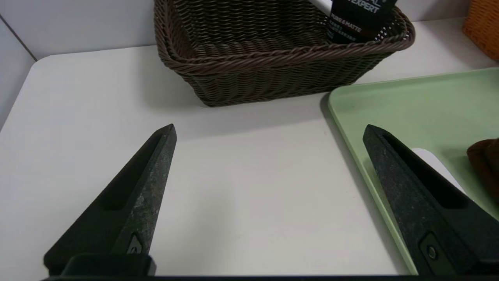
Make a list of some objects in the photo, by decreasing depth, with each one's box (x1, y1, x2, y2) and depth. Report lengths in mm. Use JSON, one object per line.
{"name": "dark brown wicker basket", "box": [154, 0, 415, 106], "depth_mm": 398}
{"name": "green tray", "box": [328, 68, 499, 274], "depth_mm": 338}
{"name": "brown cloth", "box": [467, 139, 499, 203], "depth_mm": 275}
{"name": "white plastic object", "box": [412, 148, 467, 196], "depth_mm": 270}

